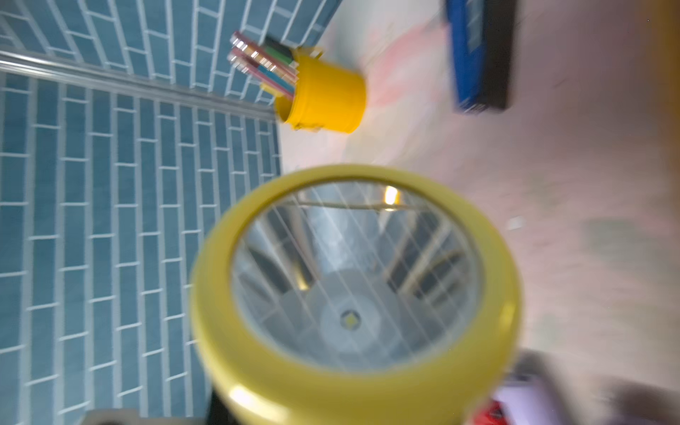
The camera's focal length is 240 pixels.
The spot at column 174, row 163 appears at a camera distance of 24 in.
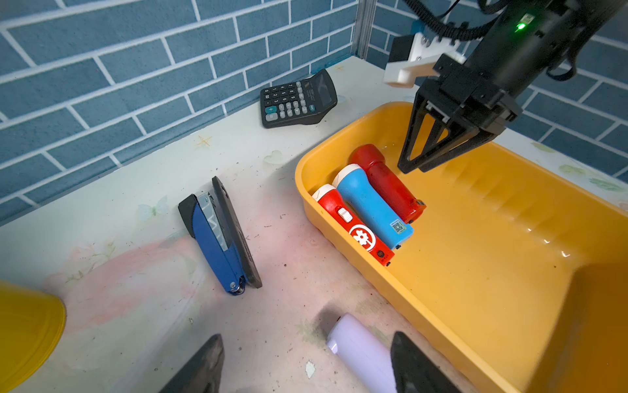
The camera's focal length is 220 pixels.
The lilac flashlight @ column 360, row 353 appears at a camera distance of 8 in.
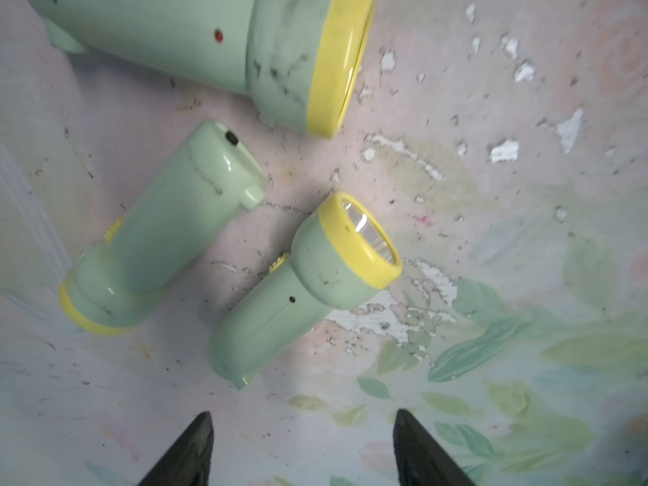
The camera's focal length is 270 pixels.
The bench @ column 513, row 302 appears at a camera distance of 6 in.
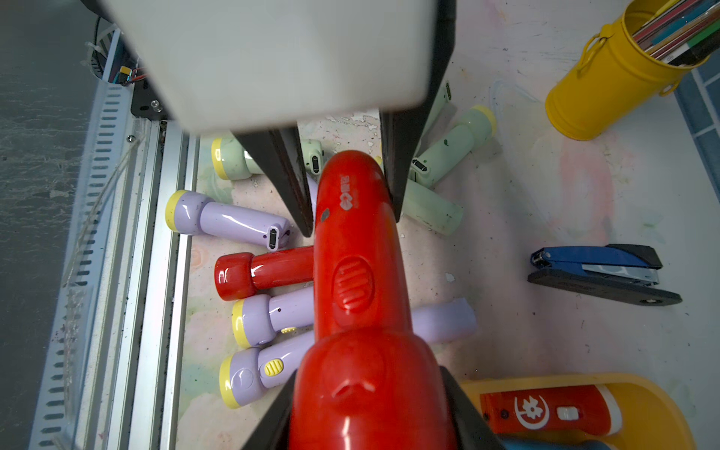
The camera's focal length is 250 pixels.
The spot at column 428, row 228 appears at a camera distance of 13 in.
